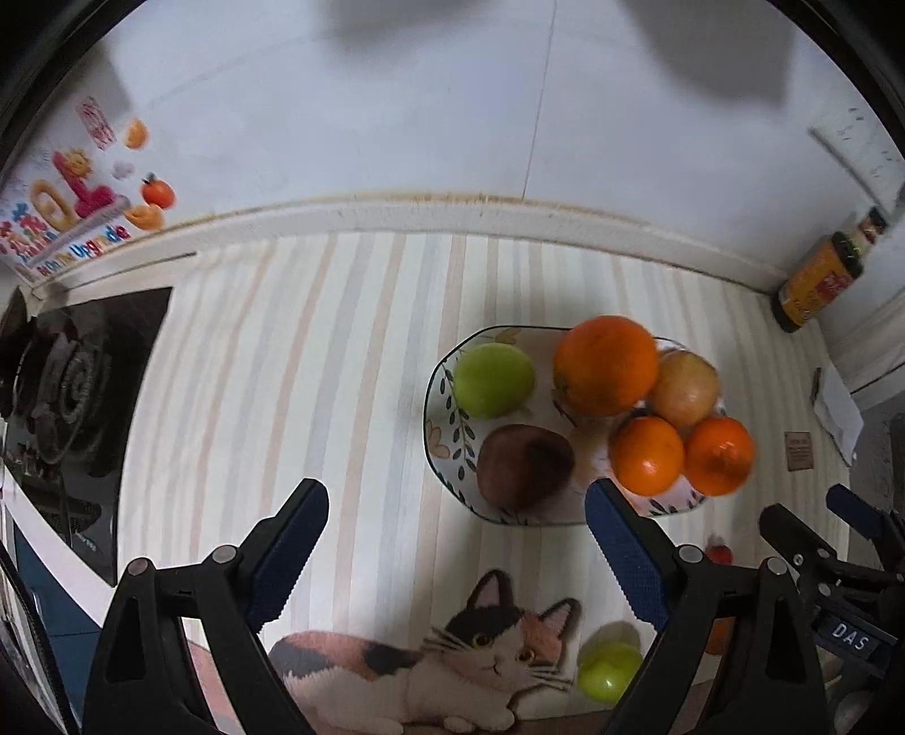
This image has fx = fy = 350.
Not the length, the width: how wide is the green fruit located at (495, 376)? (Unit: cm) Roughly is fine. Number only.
6
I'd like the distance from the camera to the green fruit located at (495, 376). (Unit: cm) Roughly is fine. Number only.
24
